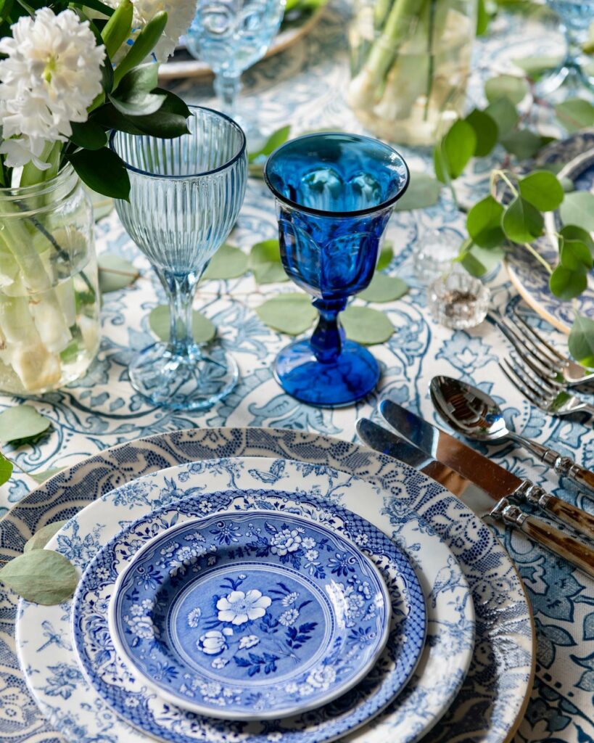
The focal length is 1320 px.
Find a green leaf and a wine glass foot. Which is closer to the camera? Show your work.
Green leaf: at (142, 45), depth ~ 76.9 cm
Wine glass foot: at (183, 376), depth ~ 93.0 cm
Comparison: 76.9 < 93.0
Closer: green leaf
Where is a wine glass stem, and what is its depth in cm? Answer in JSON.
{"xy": [180, 309], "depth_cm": 92.0}
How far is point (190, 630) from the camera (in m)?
0.716
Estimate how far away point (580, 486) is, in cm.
86.1
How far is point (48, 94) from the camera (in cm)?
70.0
